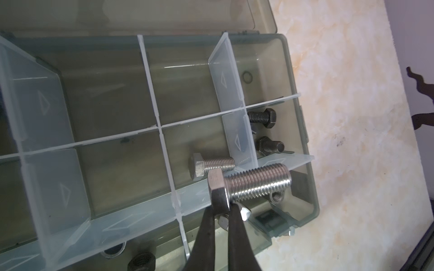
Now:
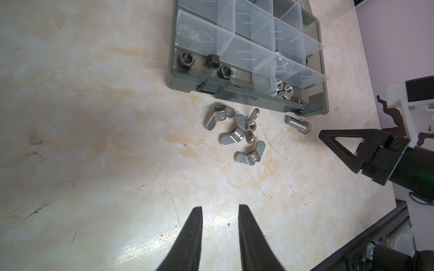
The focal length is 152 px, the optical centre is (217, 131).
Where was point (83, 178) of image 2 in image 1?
out of view
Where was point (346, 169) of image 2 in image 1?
[359, 224]
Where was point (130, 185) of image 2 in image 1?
out of view
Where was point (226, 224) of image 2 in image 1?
out of view
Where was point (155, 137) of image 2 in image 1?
out of view
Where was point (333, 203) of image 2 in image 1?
out of view
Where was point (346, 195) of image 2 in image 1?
[362, 259]
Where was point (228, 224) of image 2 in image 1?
out of view
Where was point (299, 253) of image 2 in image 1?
out of view
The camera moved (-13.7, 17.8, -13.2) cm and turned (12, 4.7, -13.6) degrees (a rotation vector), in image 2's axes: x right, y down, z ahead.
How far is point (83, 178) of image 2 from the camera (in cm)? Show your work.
In image 1: out of view, so can't triangulate
Depth by eye ~ 15.4 cm
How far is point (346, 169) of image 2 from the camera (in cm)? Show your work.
In image 1: (359, 224)
Lens distortion: small, but non-square pixels can throw off triangulation
Depth by eye ~ 38.1 cm
